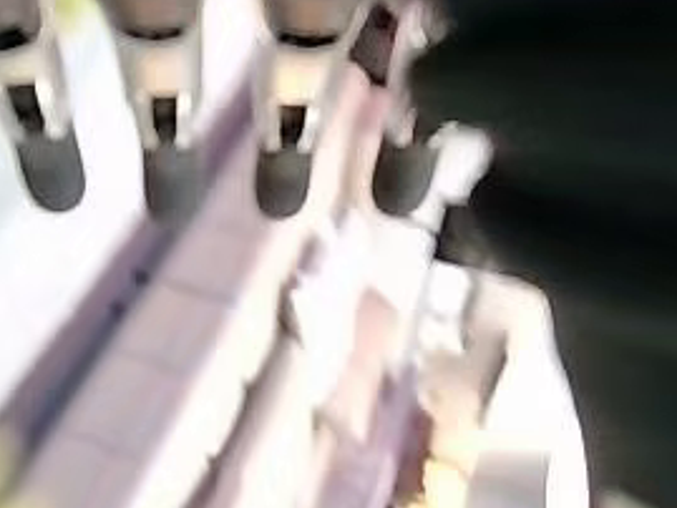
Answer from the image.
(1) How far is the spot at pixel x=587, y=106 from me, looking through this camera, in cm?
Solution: 6.2 centimetres.
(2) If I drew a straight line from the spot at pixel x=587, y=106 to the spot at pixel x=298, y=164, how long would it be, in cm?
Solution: 12.6 centimetres.
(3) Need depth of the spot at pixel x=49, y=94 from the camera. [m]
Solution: 0.141 metres.
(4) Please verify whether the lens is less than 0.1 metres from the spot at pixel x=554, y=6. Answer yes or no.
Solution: Yes.
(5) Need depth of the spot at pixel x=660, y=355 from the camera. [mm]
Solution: 69 millimetres.
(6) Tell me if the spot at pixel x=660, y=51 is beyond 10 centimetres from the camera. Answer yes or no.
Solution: No.
